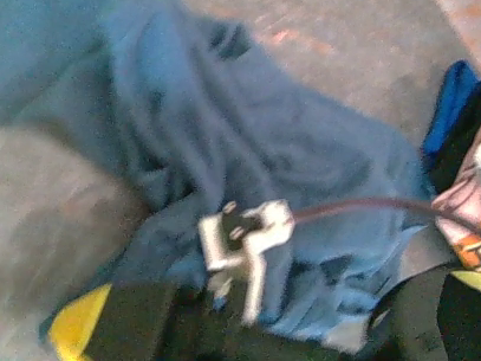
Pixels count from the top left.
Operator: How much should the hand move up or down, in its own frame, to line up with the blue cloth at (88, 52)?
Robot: 2.2 centimeters down
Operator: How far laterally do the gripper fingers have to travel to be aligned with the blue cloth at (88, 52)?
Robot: 8.7 centimeters left
